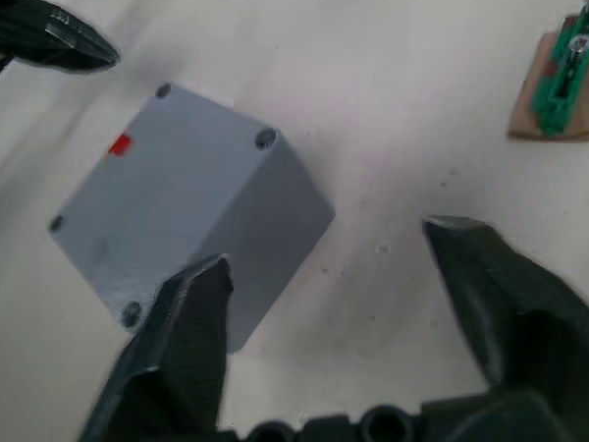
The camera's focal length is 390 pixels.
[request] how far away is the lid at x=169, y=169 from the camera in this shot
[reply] About 0.132m.
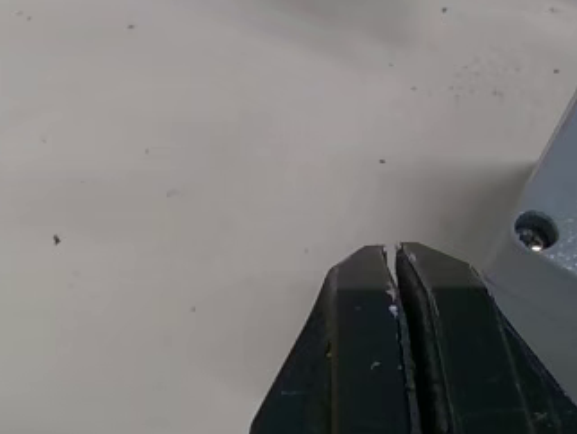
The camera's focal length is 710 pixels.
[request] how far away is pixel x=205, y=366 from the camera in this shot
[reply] About 0.164m.
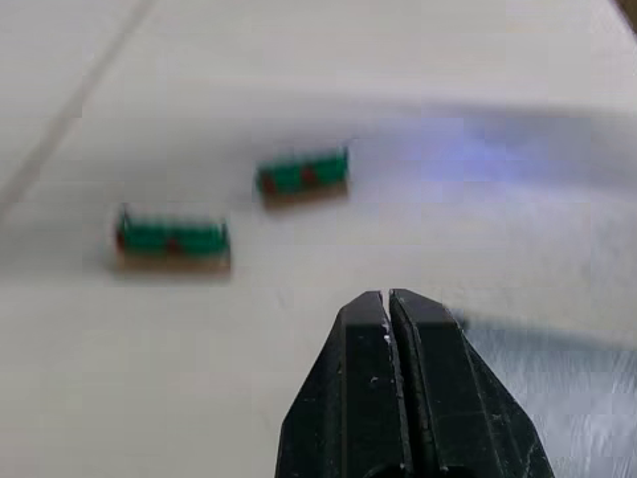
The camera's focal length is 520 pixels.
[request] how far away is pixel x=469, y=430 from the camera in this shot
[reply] About 0.059m.
